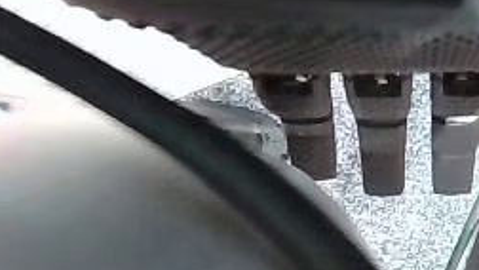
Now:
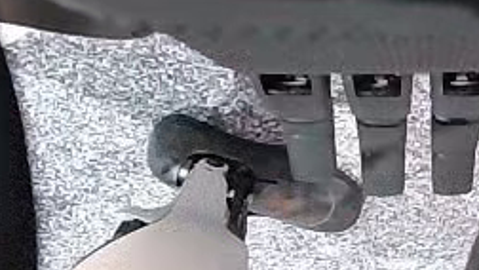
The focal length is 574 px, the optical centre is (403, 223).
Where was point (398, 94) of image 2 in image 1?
on the gripper
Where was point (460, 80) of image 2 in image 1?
on the gripper
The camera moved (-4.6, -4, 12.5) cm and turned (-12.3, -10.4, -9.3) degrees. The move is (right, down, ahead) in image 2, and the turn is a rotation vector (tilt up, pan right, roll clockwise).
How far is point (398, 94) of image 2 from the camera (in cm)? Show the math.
Match in image 1: it moves with the camera, so can't triangulate
Depth by eye: about 12.1 cm
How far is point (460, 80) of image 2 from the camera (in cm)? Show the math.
Match in image 1: it moves with the camera, so can't triangulate
Depth by eye: about 11.2 cm
